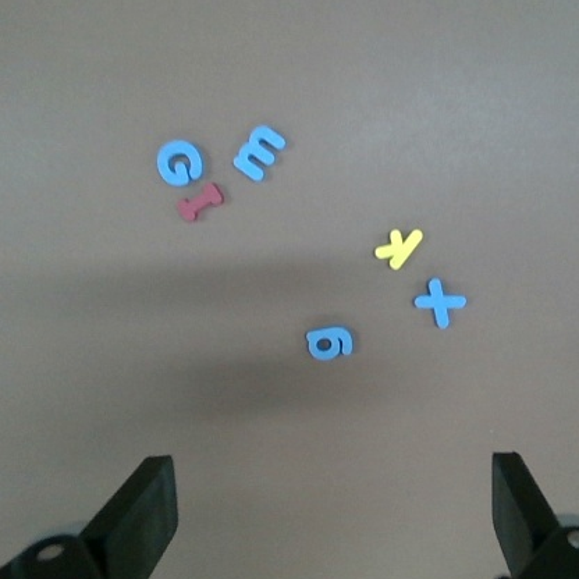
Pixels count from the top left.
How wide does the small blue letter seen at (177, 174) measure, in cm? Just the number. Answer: 3.2
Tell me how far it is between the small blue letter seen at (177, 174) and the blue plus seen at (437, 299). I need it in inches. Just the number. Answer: 8.2
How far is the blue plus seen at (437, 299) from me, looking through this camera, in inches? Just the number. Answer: 15.6
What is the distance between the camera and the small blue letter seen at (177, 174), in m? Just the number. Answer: 0.385
